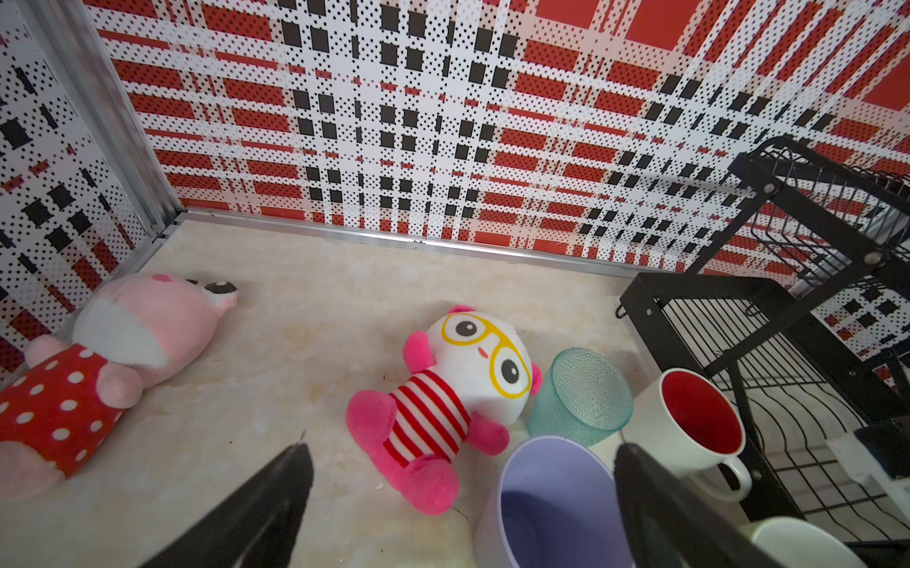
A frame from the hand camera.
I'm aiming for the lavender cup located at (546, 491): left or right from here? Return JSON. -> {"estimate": "right"}
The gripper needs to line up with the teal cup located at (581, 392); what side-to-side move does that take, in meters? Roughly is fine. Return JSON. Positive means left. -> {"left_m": -0.11}
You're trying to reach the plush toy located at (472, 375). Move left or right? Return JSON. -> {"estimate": "right"}
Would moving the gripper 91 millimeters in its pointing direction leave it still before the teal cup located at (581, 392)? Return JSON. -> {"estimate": true}
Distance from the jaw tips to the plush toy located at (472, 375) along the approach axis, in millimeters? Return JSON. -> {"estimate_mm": 168}
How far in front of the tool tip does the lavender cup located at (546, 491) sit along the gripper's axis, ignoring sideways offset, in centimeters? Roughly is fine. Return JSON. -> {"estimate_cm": 10}
